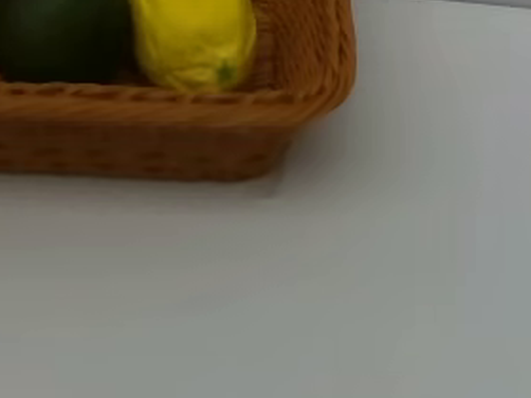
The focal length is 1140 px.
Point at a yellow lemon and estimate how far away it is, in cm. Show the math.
Position in the image: (194, 18)
Endpoints: (136, 25), (252, 9)
Size in pixels = √((252 − 136)² + (25 − 9)²) = 117 px
True size ≈ 5.8 cm
Distance = focal length × true size / size in pixels = 1140 × 5.8 / 117 = 56.5 cm
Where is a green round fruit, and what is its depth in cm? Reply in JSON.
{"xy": [59, 21], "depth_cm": 52.3}
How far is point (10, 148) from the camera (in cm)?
53.2
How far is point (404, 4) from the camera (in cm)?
68.9
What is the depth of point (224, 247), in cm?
53.6
